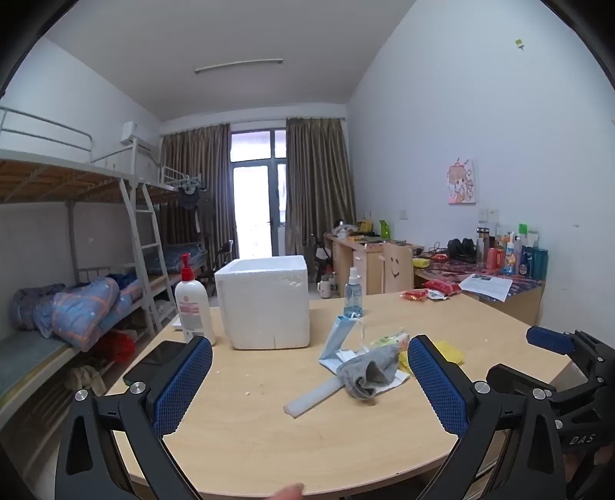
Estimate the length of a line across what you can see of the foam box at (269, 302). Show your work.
Physical span ≈ 16.4 cm
Edges: (220, 306), (308, 300)
Span in the image = √((308 - 220)² + (306 - 300)²) = 88 px
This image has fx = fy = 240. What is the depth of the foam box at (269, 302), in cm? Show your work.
Distance from the camera = focal length × physical span / span in the image = 240 × 16.4 / 88 = 44.7 cm
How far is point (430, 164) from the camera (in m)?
1.585
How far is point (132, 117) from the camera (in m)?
2.183
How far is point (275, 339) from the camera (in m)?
0.433
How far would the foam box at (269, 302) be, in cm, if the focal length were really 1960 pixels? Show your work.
Distance from the camera = focal length × physical span / span in the image = 1960 × 16.4 / 88 = 365.3 cm
